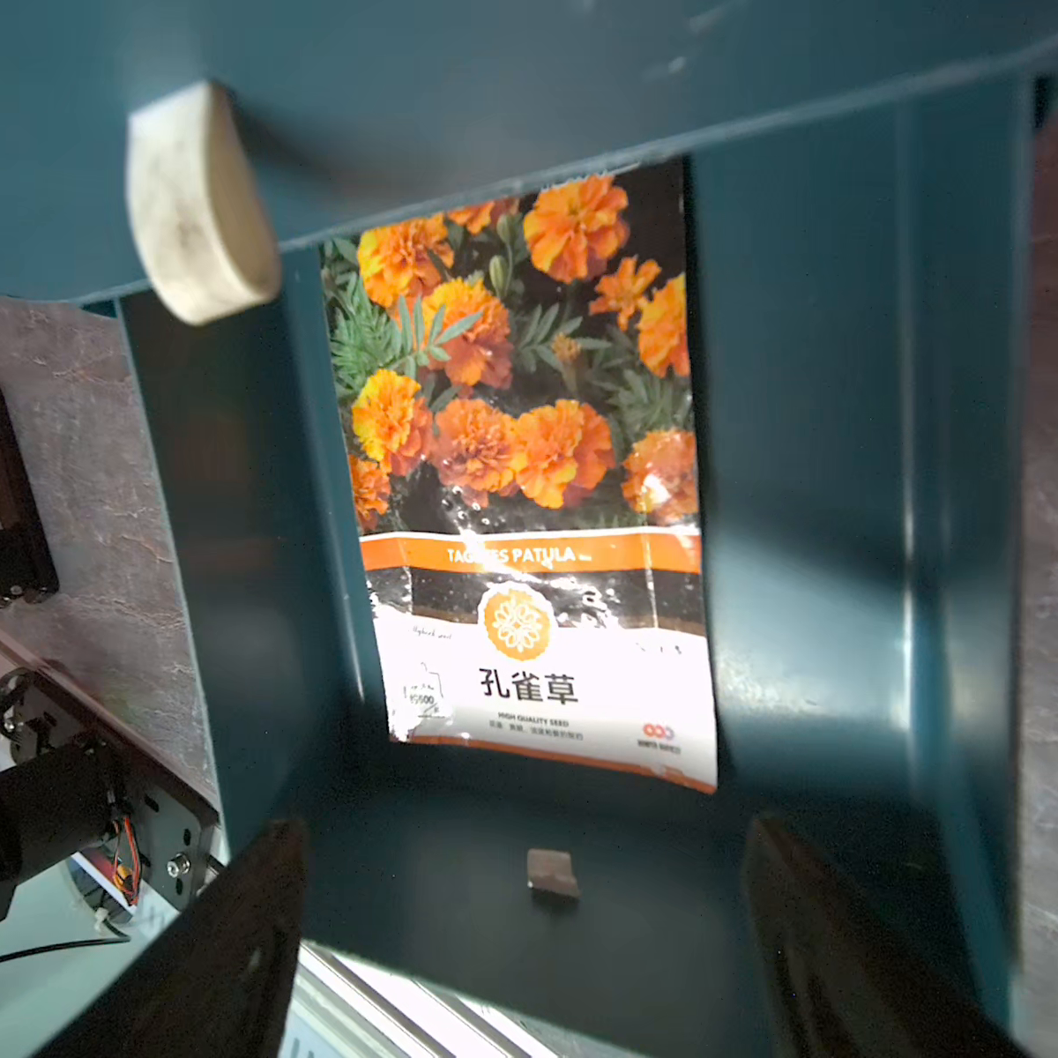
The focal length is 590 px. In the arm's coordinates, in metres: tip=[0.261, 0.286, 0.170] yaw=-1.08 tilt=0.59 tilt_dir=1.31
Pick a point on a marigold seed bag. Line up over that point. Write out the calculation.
Marigold seed bag: at (524, 477)
Going straight down, the gripper lands at: (648, 690)
Gap right in the image ~ -0.035 m
Gap up in the image ~ 0.056 m
Image right, in the arm's axes = (cos(yaw), sin(yaw)) = (cos(-1.08), sin(-1.08)) = (0.471, -0.882)
Image up, in the arm's axes = (-sin(yaw), cos(yaw)) = (0.882, 0.471)
Move = gap right * image right + gap up * image up = -0.035 * (0.471, -0.882) + 0.056 * (0.882, 0.471) = (0.033, 0.057) m
Goal = tip + move = (0.261, 0.286) + (0.033, 0.057) = (0.294, 0.343) m
Distance to move = sqrt(0.033**2 + 0.057**2) = 0.066 m
Lined up to begin with (within 0.02 m)? 0.066 >= 0.02, so no
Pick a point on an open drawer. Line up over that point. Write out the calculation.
Open drawer: at (825, 459)
Going straight down, the gripper lands at: (648, 690)
Gap right in the image ~ 0.043 m
Gap up in the image ~ 0.061 m
Image right, in the arm's axes = (cos(yaw), sin(yaw)) = (cos(-1.08), sin(-1.08)) = (0.471, -0.882)
Image up, in the arm's axes = (-sin(yaw), cos(yaw)) = (0.882, 0.471)
Move = gap right * image right + gap up * image up = 0.043 * (0.471, -0.882) + 0.061 * (0.882, 0.471) = (0.074, -0.009) m
Goal = tip + move = (0.261, 0.286) + (0.074, -0.009) = (0.335, 0.277) m
Distance to move = sqrt(0.074**2 + (-0.009)**2) = 0.075 m
Lined up to begin with (within 0.02 m)? 0.075 >= 0.02, so no
